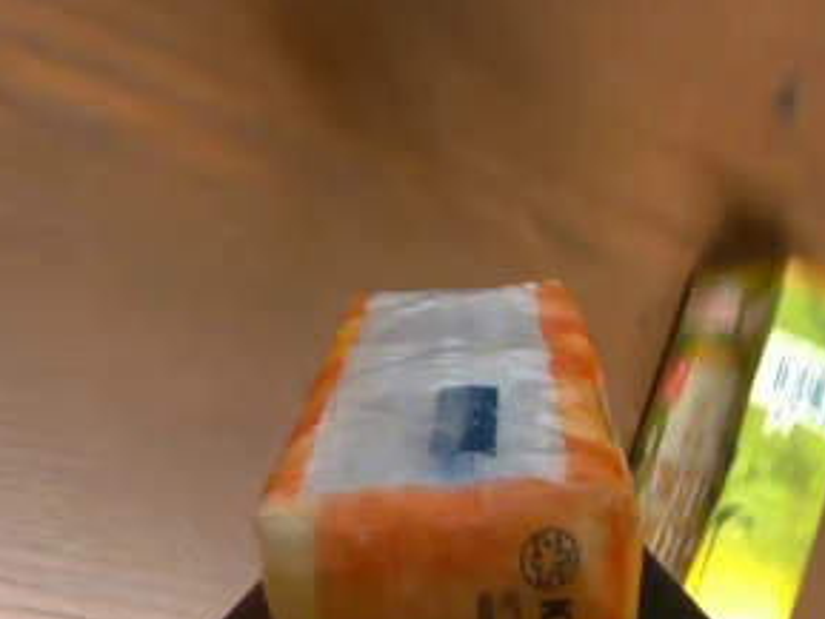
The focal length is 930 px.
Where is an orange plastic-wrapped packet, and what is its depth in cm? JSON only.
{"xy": [446, 534], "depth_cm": 6.4}
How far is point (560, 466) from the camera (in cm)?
6.8
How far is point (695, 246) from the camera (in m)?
0.34
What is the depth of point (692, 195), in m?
0.34
